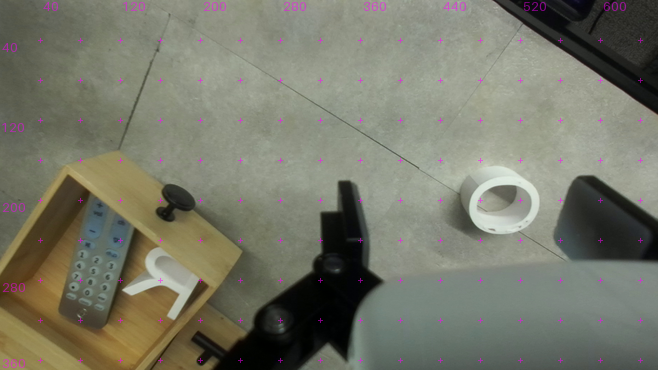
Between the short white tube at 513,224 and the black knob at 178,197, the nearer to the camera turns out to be the black knob.
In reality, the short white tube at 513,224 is 0.065m wide.
